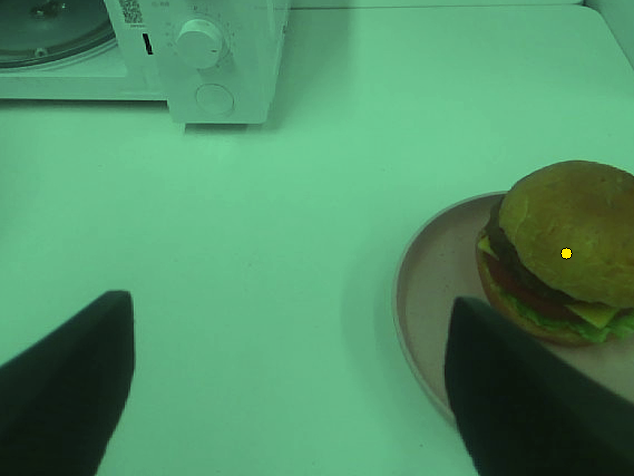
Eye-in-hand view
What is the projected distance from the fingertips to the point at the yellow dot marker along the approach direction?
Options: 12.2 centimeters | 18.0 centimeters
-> 18.0 centimeters
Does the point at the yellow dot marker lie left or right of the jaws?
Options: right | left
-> right
